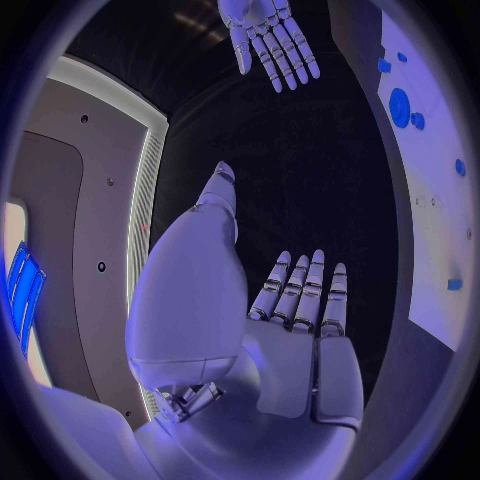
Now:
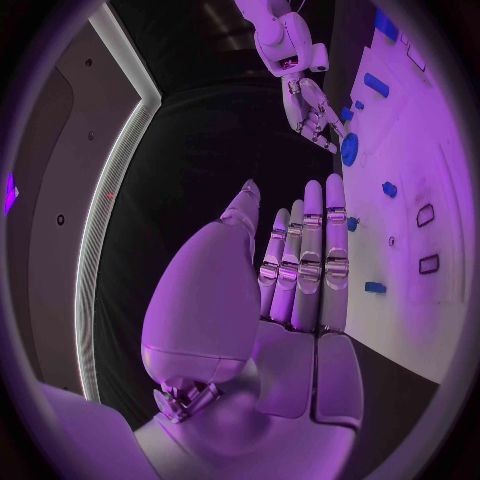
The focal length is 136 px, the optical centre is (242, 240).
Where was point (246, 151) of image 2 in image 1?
[271, 137]
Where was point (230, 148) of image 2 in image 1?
[253, 140]
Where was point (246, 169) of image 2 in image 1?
[276, 156]
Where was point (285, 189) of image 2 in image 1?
[323, 165]
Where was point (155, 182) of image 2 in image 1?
[184, 201]
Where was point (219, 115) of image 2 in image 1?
[231, 110]
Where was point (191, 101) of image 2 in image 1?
[197, 108]
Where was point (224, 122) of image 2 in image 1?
[238, 115]
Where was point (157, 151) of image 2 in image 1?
[178, 170]
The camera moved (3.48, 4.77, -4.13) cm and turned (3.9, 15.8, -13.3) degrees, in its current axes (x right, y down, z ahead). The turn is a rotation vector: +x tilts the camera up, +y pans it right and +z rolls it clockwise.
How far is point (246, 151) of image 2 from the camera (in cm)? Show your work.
Same point in image 1: (271, 137)
Lens distortion: too large to triangulate
Depth by eye ≈ 68.3 cm
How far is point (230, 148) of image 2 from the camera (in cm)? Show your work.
Same point in image 1: (253, 140)
Lens distortion: too large to triangulate
Depth by eye ≈ 70.7 cm
